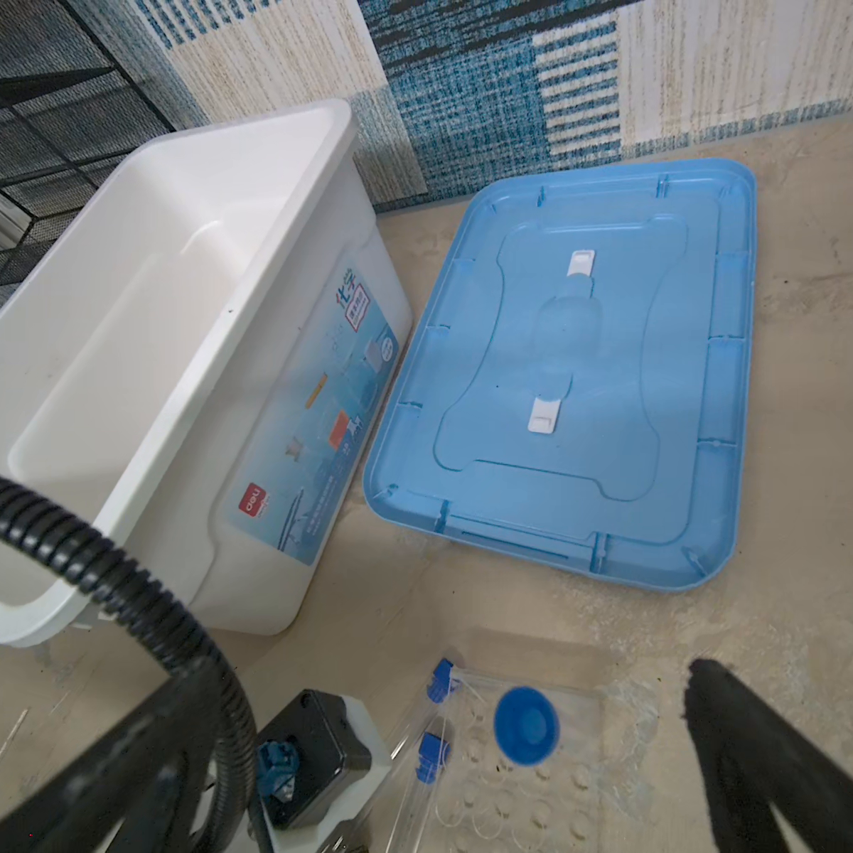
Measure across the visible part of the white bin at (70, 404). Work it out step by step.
Physical span ≈ 26.2 cm
Edges: (16, 293), (364, 439)
Apparent span = √((364 − 16)² + (439 − 293)²) = 377 px
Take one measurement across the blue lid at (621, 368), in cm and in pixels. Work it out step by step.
Physical span ≈ 25.1 cm
Edges: (408, 352), (748, 379)
Apparent span = √((748 − 408)² + (379 − 352)²) = 341 px
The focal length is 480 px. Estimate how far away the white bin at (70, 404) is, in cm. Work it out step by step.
Distance from the camera = focal length × physical span / apparent span = 480 × 26.2 / 377 = 33.4 cm
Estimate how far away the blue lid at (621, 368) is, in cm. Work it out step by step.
Distance from the camera = focal length × physical span / apparent span = 480 × 25.1 / 341 = 35.3 cm
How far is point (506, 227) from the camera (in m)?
0.454
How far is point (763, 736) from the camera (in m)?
0.074
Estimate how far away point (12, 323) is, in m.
0.335
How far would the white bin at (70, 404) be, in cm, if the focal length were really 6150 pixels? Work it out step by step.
Distance from the camera = focal length × physical span / apparent span = 6150 × 26.2 / 377 = 427.4 cm
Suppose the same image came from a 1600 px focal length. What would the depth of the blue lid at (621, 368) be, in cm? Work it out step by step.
Distance from the camera = focal length × physical span / apparent span = 1600 × 25.1 / 341 = 117.8 cm
